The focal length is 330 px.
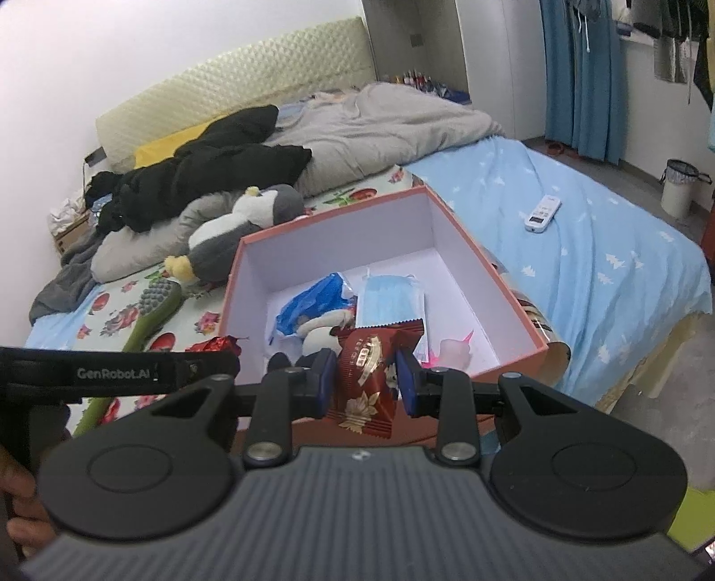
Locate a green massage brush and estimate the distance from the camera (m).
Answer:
[148,313], 0.553 m

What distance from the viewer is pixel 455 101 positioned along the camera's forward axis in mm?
1750

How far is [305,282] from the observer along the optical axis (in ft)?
1.868

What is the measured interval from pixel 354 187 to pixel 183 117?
5.098 ft

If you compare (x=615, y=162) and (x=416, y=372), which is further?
(x=615, y=162)

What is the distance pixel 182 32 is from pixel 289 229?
6.463 feet

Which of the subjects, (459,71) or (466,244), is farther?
(459,71)

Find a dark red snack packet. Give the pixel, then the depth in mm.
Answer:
(364, 380), 143 mm

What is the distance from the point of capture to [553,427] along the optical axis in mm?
63

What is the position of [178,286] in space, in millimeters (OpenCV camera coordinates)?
(-382, 18, 614)

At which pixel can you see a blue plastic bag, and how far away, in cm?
(309, 304), 45.5 cm

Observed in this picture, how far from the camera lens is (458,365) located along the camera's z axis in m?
0.357

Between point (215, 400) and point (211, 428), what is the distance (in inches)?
0.45

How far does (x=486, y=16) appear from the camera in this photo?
1423 mm

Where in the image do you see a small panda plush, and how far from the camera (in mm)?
(317, 333), 386 mm

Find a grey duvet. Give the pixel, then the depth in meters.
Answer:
[375, 120], 1.026 meters

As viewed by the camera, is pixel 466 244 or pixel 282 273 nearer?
pixel 466 244

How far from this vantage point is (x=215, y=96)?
5.445 ft

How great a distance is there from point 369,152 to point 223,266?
0.497 meters

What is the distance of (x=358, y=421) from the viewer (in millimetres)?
141

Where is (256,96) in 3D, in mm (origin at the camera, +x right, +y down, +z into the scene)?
(-649, -1109, 1730)

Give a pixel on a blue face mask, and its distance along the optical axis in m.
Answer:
(393, 299), 0.449 m

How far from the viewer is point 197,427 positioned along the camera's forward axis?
6.5cm
